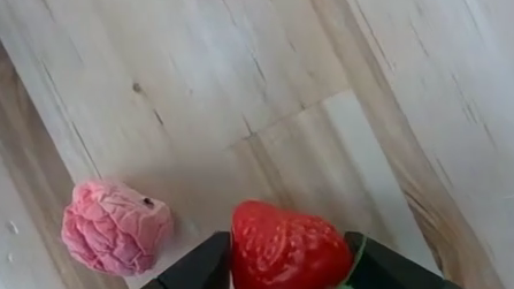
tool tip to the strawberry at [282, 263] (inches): 0.9
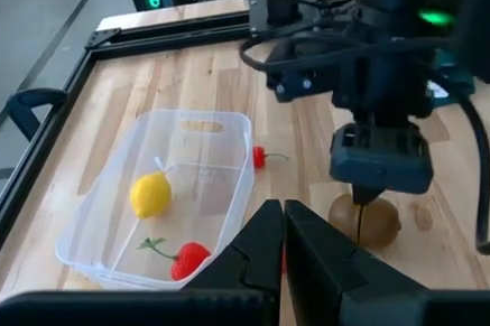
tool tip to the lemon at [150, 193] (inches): 13.1
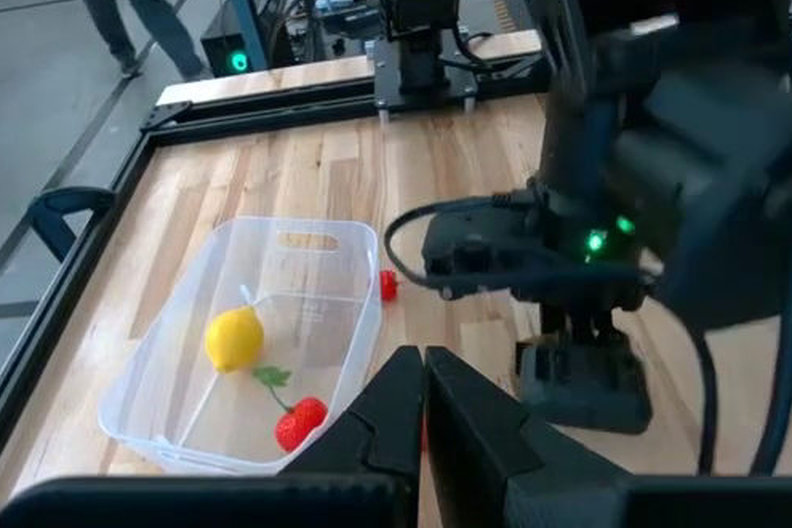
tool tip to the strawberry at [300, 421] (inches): 11.3
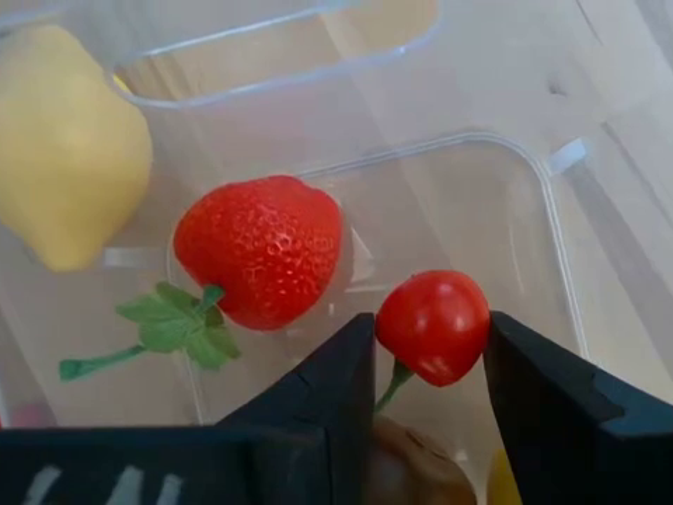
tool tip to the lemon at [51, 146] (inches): 4.0
